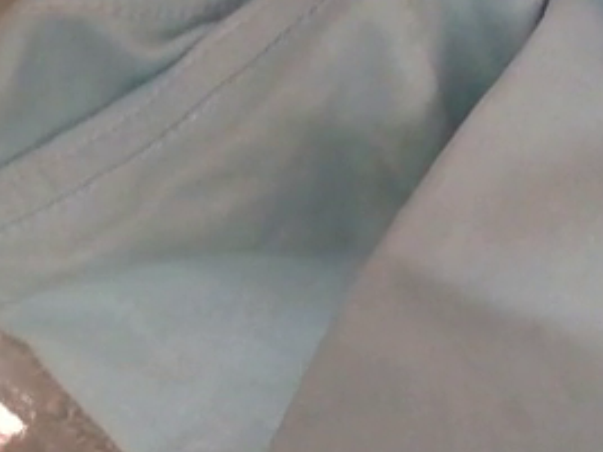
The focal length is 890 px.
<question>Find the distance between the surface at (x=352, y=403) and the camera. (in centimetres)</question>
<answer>16.3 centimetres</answer>
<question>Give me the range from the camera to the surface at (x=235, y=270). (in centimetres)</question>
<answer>16.9 centimetres</answer>
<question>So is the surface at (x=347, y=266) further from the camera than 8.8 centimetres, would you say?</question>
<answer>yes</answer>
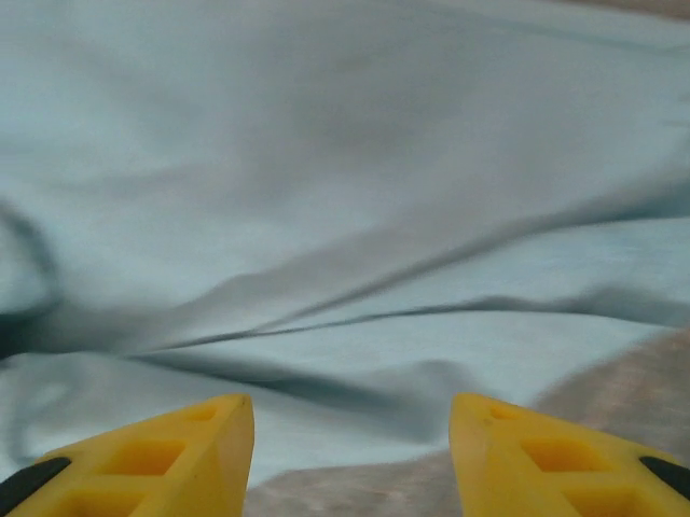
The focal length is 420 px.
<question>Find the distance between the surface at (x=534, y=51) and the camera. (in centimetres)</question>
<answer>13.0 centimetres</answer>
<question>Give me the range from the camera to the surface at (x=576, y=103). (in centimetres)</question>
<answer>13.3 centimetres</answer>
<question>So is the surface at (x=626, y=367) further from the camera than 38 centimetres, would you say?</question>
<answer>no</answer>
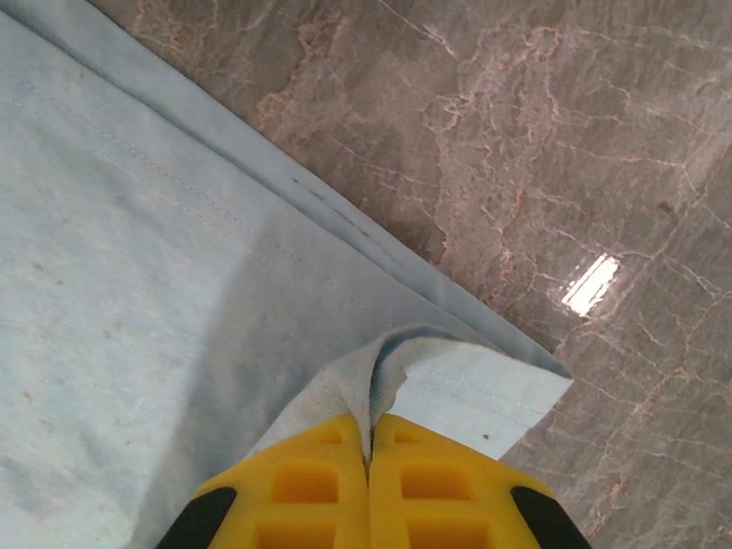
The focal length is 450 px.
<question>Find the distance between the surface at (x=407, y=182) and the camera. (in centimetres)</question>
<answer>13.9 centimetres</answer>
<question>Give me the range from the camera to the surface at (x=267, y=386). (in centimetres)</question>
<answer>15.3 centimetres</answer>
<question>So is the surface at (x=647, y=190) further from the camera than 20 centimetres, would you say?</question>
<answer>no</answer>
